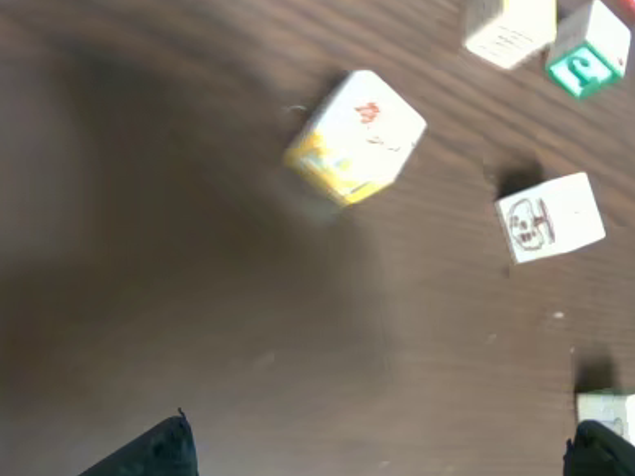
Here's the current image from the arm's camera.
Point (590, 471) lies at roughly 81 mm from the camera.
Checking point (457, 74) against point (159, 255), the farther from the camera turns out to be point (457, 74).
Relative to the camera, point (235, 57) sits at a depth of 203 mm.
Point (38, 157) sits 168 mm from the camera.
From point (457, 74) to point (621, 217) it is 128 mm.
